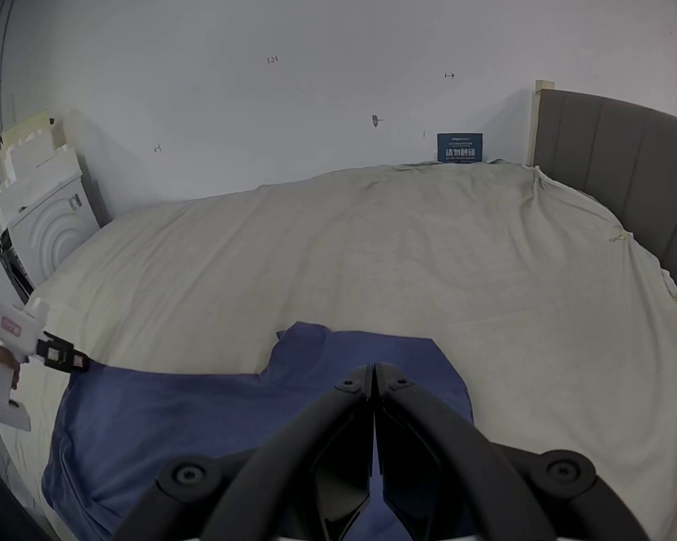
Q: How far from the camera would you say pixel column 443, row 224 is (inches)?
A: 19.2 inches.
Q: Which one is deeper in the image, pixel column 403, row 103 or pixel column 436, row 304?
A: Pixel column 403, row 103.
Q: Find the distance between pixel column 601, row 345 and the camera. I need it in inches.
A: 8.1 inches.
